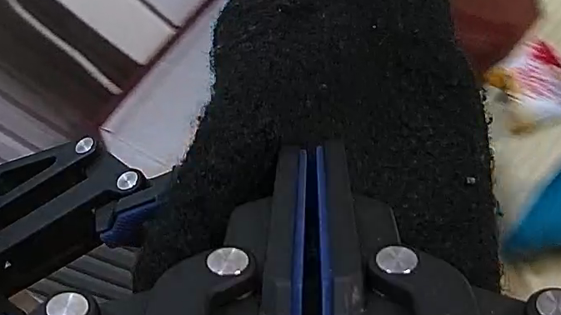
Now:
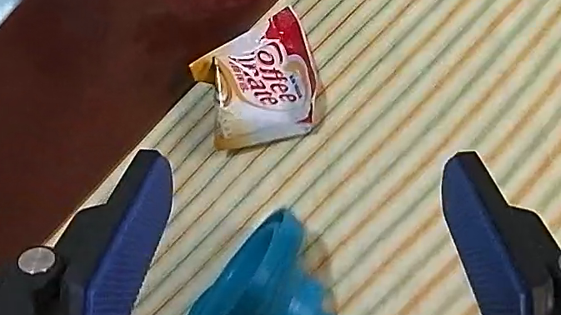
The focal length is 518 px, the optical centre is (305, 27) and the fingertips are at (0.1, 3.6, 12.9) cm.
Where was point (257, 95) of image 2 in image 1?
[535, 93]
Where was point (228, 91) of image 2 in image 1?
[518, 91]
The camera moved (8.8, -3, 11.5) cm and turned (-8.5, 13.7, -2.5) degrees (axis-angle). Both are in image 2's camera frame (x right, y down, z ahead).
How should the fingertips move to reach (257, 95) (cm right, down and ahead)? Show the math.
Match in image 1: (535, 93)
Lens distortion: too large to triangulate
Depth ≈ 22.0 cm
Right of the camera = (x − centre x) × depth / focal length = (257 − 305) × 22.0 / 518 = -2.0 cm
Down from the camera = (y − centre y) × depth / focal length = (95 − 27) × 22.0 / 518 = 2.9 cm
From the fingertips = (right, down, depth) − fingertips = (-2.0, 2.9, 22.0) − (0.1, 3.6, 12.9) = (-2.1, -0.7, 9.1) cm
Between the fingers? no
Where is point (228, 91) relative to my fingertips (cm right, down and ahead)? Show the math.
Match in image 1: (518, 91)
Lens distortion: too large to triangulate
Depth ≈ 21.8 cm
Right of the camera = (x − centre x) × depth / focal length = (228 − 305) × 21.8 / 518 = -3.2 cm
Down from the camera = (y − centre y) × depth / focal length = (91 − 27) × 21.8 / 518 = 2.7 cm
From the fingertips = (right, down, depth) − fingertips = (-3.2, 2.7, 21.8) − (0.1, 3.6, 12.9) = (-3.3, -0.9, 8.9) cm
Between the fingers? no
